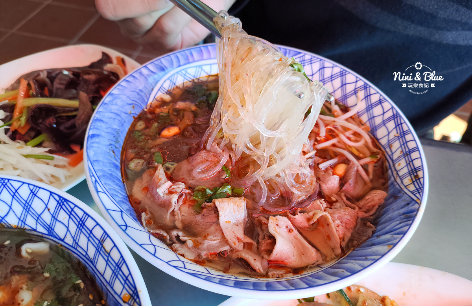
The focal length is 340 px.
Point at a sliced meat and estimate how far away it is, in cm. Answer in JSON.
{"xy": [155, 199], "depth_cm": 18.7}
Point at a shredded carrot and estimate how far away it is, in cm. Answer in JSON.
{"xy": [19, 103], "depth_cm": 25.6}
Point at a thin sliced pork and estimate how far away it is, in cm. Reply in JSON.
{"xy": [196, 162], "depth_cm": 20.3}
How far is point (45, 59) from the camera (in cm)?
30.3
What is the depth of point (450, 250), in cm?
20.7
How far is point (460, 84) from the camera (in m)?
0.310
